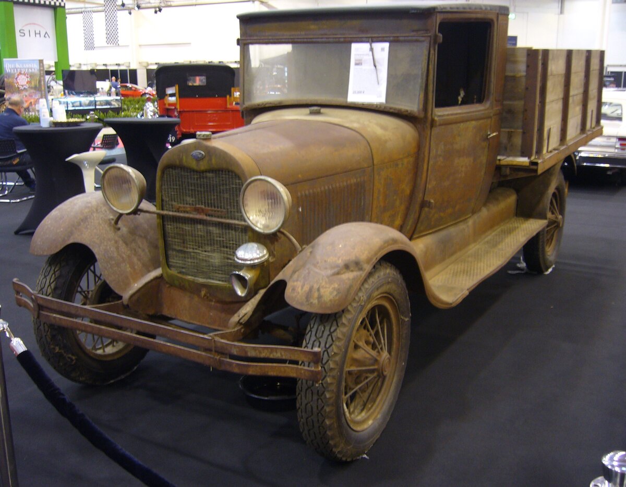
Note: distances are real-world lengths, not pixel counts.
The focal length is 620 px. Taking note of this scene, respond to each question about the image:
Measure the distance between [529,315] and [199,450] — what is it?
8.35 feet

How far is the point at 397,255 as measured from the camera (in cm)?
288

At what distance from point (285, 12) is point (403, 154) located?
3.49 feet

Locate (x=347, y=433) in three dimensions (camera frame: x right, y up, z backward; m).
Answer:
(0.14, -0.77, -2.51)

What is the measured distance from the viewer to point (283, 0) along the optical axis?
17500 millimetres

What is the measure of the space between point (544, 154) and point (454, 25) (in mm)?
1122

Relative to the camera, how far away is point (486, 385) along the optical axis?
330 cm

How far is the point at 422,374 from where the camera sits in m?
3.42

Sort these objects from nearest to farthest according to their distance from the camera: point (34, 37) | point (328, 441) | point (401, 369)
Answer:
point (328, 441) → point (401, 369) → point (34, 37)

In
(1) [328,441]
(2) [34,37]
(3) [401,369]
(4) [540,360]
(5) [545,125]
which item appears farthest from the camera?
(2) [34,37]

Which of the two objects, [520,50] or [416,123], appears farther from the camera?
[520,50]

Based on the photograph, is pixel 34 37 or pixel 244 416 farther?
pixel 34 37

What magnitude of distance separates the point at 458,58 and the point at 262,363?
2.59m

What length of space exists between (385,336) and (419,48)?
5.05ft

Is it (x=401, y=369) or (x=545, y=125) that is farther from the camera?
(x=545, y=125)

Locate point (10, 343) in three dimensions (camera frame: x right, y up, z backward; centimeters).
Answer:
(-107, -35, -220)

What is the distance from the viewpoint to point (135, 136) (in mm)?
7254

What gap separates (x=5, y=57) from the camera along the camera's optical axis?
1171cm

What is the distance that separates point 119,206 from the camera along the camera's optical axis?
2930 mm

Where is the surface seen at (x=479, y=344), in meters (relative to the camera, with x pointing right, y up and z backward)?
(1.01, -0.62, -3.79)

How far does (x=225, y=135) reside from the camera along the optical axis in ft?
9.76

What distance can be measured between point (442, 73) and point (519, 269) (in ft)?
6.87

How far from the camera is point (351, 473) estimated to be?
2.57 meters
